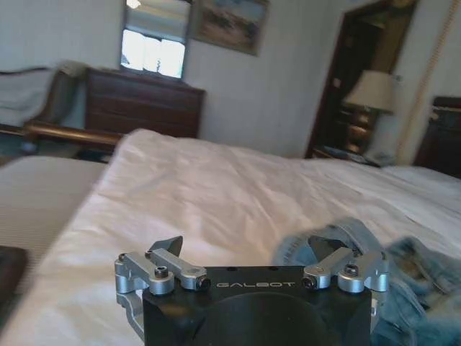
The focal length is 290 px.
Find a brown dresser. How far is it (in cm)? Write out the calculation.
Pixel: (125, 101)
Endpoints: (87, 98), (200, 111)
Size in the image = √((200 − 87)² + (111 − 98)²) = 114 px
True size ≈ 112.0 cm
Distance = focal length × true size / size in the image = 290 × 112.0 / 114 = 284.9 cm
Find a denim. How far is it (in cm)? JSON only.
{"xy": [420, 313], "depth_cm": 27.6}
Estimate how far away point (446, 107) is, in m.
2.022
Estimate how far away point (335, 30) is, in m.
3.610
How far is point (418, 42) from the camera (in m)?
2.404
